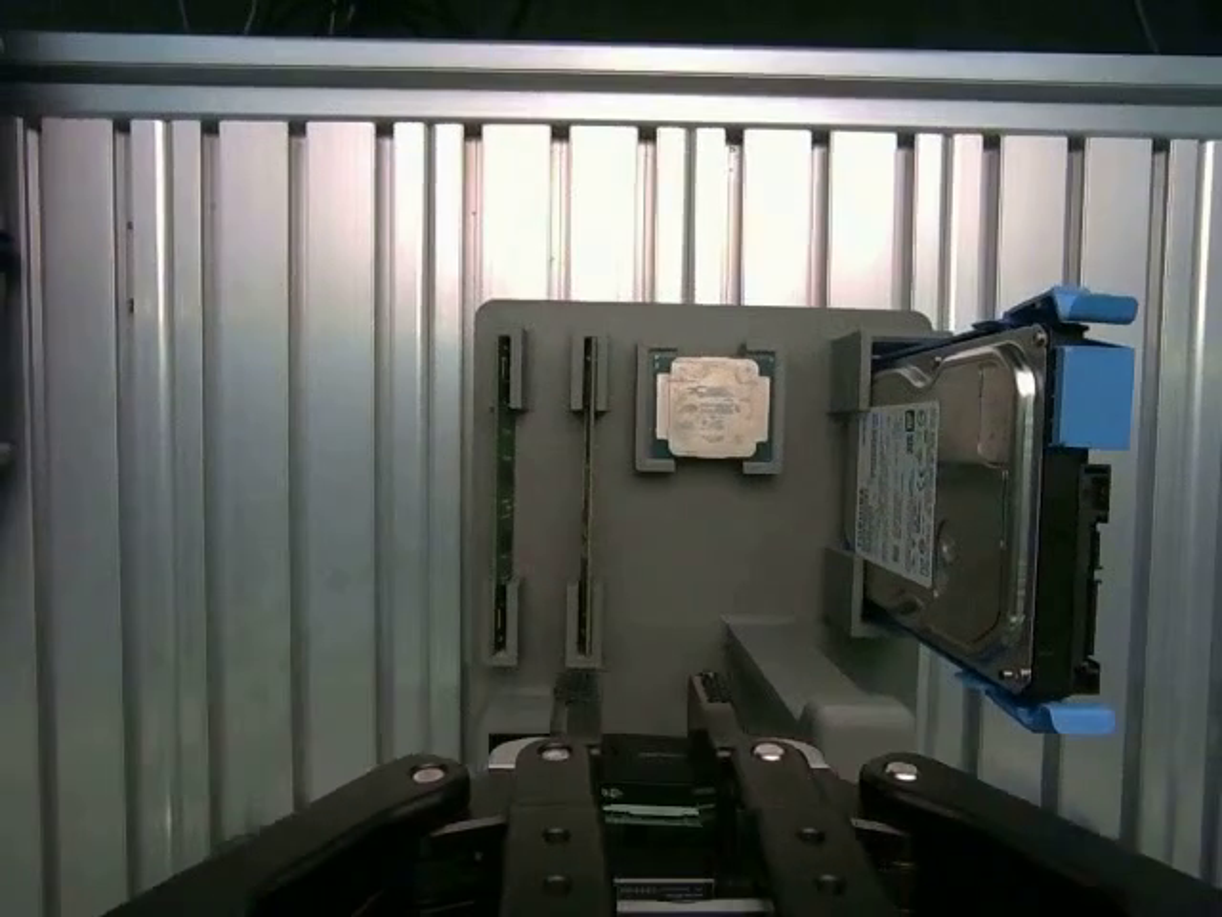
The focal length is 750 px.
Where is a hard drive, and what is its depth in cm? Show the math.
Pixel: (978, 516)
Endpoints: (972, 672), (989, 332)
Size in the image = sqrt((989 - 972)^2 + (672 - 332)^2) = 340 px
Actual size ≈ 10.2 cm
Distance from the camera = focal length * actual size / size in the image = 750 * 10.2 / 340 = 22.5 cm
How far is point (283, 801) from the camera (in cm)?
35.1
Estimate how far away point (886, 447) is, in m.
0.29
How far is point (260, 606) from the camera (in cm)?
34.8
